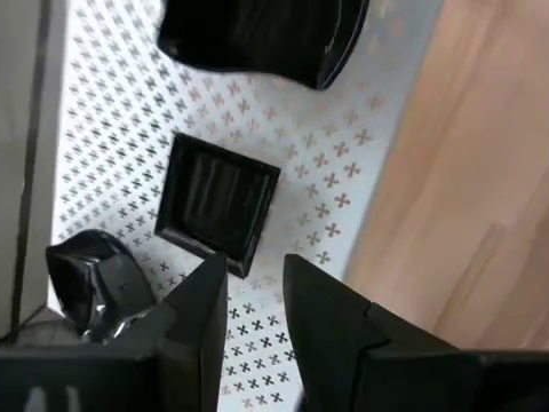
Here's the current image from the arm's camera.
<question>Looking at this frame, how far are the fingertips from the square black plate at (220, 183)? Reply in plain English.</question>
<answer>About 9 cm.</answer>
